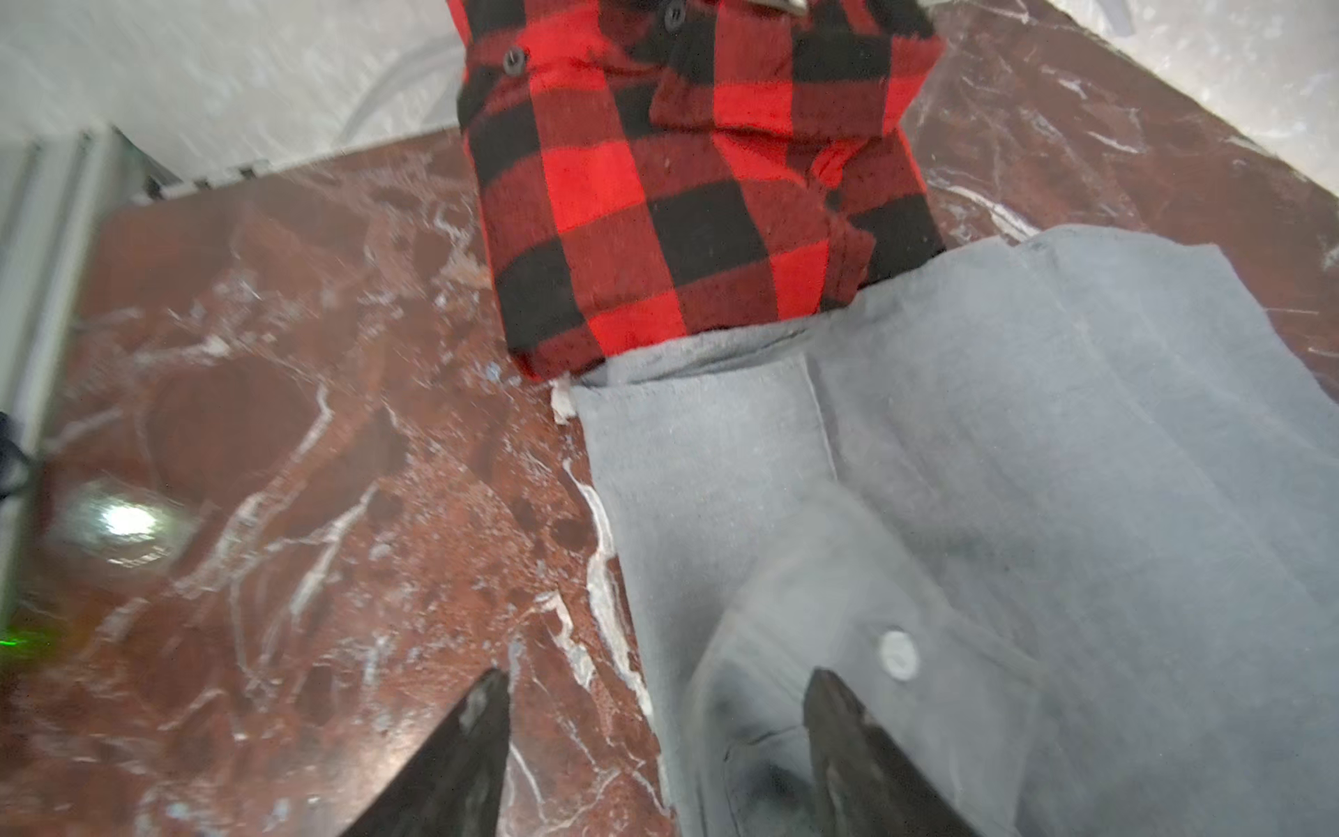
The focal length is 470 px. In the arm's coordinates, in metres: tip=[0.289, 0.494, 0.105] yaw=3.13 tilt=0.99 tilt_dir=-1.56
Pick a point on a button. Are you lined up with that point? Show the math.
Button: at (513, 62)
Spot straight below the gripper: (655, 699)
Offset right in the picture ≈ -0.063 m
Offset up in the picture ≈ 0.247 m
Picture right, in the arm's axes = (cos(yaw), sin(yaw)) = (cos(3.13), sin(3.13)) = (-1.000, 0.012)
Picture up, in the arm's axes = (-sin(yaw), cos(yaw)) = (-0.012, -1.000)
Move = offset right × picture right + offset up × picture up = -0.063 × (-1.000, 0.012) + 0.247 × (-0.012, -1.000) = (0.060, -0.248) m
Goal = tip + move = (0.289, 0.494) + (0.060, -0.248) = (0.349, 0.246) m
Distance to move = √(0.060² + (-0.248)²) = 0.255 m
Lined up (within 0.02 m)? 0.255 ≥ 0.02, so no
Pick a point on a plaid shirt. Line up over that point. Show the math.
Plaid shirt: at (704, 187)
Spot straight below the gripper: (655, 699)
Offset right in the picture ≈ 0.023 m
Offset up in the picture ≈ 0.167 m
Picture right, in the arm's axes = (cos(yaw), sin(yaw)) = (cos(3.13), sin(3.13)) = (-1.000, 0.012)
Picture up, in the arm's axes = (-sin(yaw), cos(yaw)) = (-0.012, -1.000)
Move = offset right × picture right + offset up × picture up = 0.023 × (-1.000, 0.012) + 0.167 × (-0.012, -1.000) = (-0.025, -0.167) m
Goal = tip + move = (0.289, 0.494) + (-0.025, -0.167) = (0.264, 0.327) m
Distance to move = √((-0.025)² + (-0.167)²) = 0.169 m
Lined up already (within 0.02 m)? 0.169 ≥ 0.02, so no
